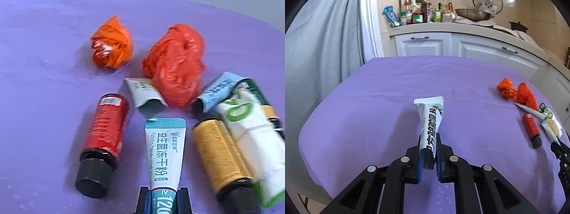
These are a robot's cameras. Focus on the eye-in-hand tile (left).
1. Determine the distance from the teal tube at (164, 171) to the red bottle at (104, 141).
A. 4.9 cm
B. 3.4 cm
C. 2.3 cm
A. 4.9 cm
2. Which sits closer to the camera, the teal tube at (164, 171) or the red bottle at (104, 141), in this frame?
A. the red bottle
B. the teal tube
B. the teal tube
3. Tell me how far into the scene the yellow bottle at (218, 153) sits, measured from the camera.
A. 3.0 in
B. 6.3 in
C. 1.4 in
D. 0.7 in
B. 6.3 in
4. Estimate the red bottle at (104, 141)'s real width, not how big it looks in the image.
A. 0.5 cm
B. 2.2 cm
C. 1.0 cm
B. 2.2 cm
